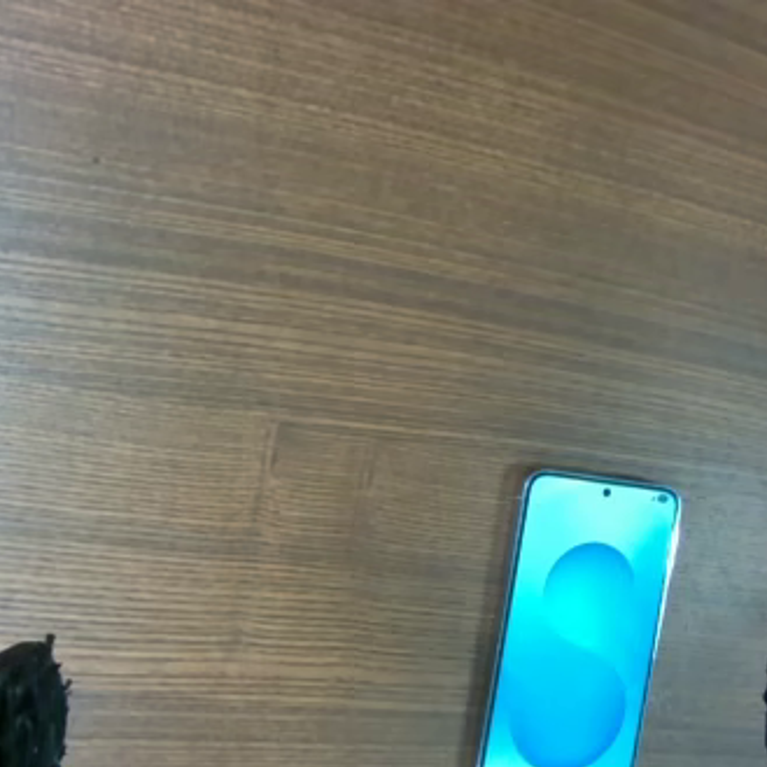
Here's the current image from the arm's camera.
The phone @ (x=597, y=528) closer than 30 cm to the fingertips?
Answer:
yes
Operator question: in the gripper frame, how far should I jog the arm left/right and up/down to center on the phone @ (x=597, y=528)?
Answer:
right by 6.7 cm / down by 9.9 cm
